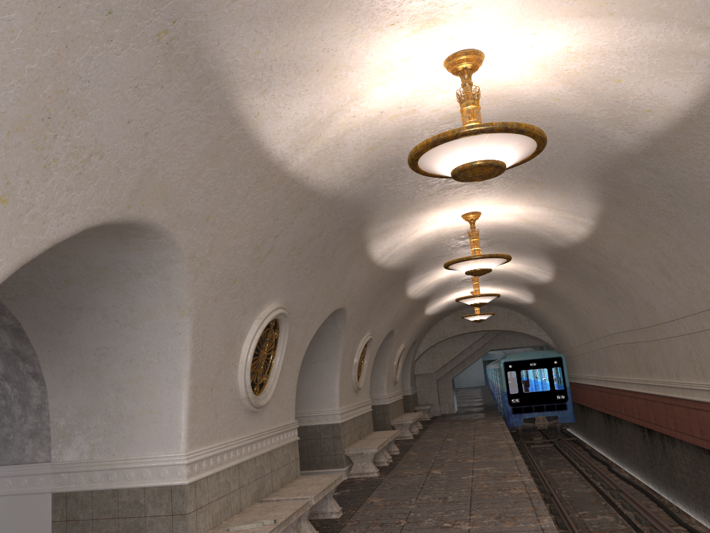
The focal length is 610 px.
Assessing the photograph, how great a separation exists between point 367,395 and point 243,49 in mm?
11252

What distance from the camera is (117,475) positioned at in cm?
535

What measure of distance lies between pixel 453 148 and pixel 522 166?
3.18 m

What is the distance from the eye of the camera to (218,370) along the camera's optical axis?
5.91 m

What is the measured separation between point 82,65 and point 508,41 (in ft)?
9.57

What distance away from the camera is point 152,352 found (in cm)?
532

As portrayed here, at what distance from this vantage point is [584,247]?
390 inches

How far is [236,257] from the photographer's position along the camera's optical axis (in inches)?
216

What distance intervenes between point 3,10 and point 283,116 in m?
2.22

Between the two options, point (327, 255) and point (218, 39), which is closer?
point (218, 39)

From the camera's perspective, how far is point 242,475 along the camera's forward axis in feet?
21.0

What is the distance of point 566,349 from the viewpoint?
20150 millimetres

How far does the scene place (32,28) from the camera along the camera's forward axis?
256 cm

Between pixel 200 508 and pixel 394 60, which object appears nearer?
pixel 394 60

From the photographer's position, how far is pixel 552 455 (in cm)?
1906

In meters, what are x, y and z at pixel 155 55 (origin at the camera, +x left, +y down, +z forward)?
(1.03, -1.09, 3.18)

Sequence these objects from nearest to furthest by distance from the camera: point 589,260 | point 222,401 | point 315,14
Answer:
point 315,14 → point 222,401 → point 589,260

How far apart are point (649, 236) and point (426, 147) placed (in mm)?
4679

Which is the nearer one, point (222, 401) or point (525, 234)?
point (222, 401)

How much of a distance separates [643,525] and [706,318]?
416 cm

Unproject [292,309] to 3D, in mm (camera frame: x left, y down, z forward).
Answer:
(774, 534, 7583)

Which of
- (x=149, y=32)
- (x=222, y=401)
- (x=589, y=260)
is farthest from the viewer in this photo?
(x=589, y=260)

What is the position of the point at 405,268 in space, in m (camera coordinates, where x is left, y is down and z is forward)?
(-0.95, 0.03, 11.48)
